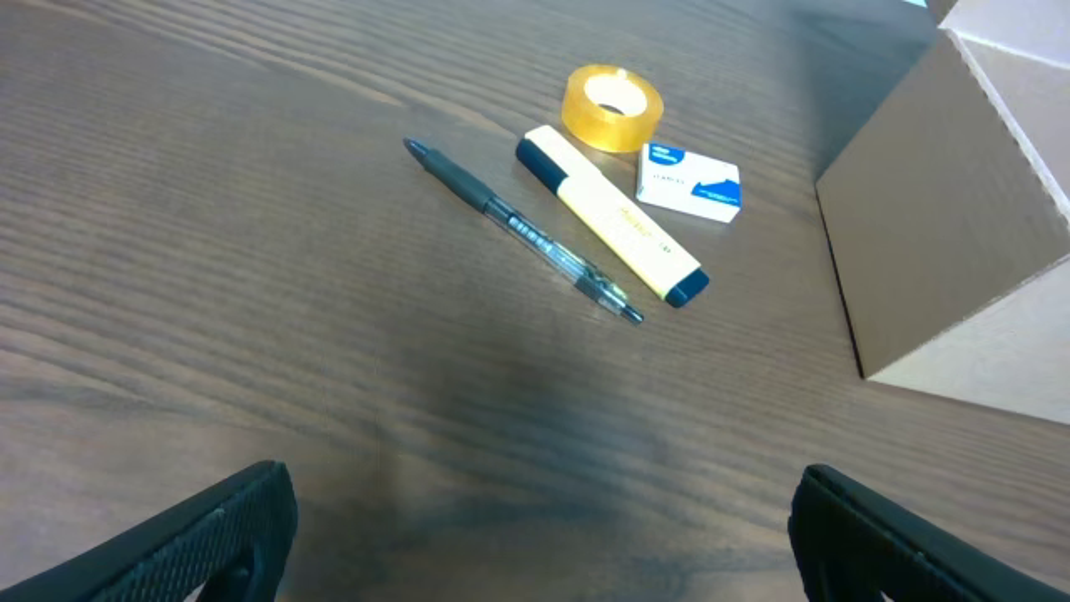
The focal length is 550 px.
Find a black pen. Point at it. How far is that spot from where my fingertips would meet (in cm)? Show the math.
Where the fingertips would meet: at (534, 493), depth ≈ 9.5 cm
Black pen: at (470, 189), depth ≈ 25.5 cm
Forward = object depth - fingertip depth = 25.5 - 9.5 = 16.0 cm
Right of the fingertips ≈ -3.2 cm
Down from the fingertips ≈ -8.6 cm
Distance = sqrt(forward^2 + right^2 + down^2) = sqrt(16.0^2 + (-3.2)^2 + (-8.6)^2) = 18.4 cm
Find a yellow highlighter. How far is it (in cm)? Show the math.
Pixel: (626, 228)
Edge pixels: (528, 132), (695, 295)
Apparent size = sqrt((695 - 528)^2 + (295 - 132)^2) = 233 px
Real size ≈ 11.6 cm
Distance from the camera = focal length * real size / apparent size = 550 * 11.6 / 233 = 27.4 cm
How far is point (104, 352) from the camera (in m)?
0.19
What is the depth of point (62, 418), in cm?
17.5
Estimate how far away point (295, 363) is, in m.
0.20
